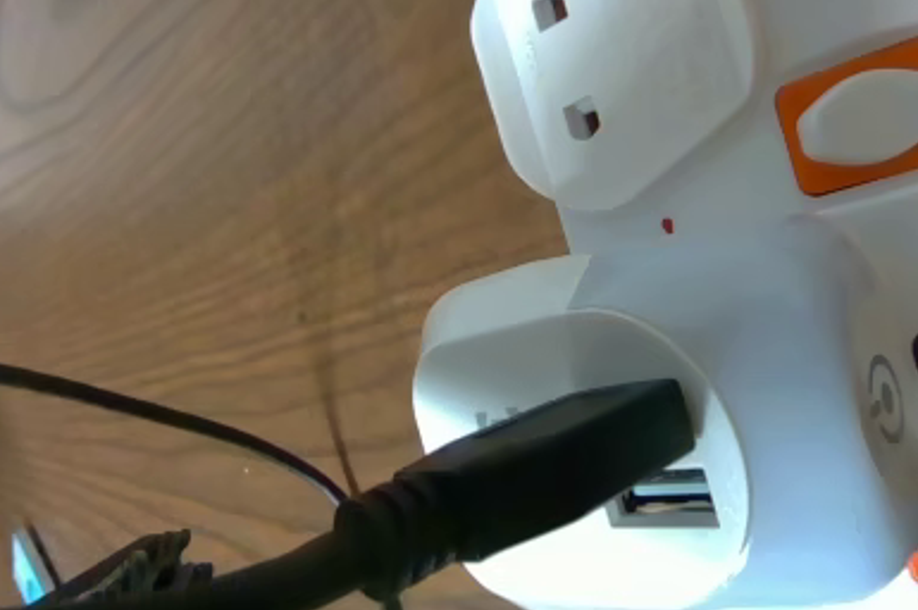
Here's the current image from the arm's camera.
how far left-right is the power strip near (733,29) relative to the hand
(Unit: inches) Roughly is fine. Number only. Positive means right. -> 1
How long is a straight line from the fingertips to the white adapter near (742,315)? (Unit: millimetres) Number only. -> 41
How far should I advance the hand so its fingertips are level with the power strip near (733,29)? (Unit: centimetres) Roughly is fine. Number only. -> 4
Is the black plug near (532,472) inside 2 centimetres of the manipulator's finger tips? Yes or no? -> no
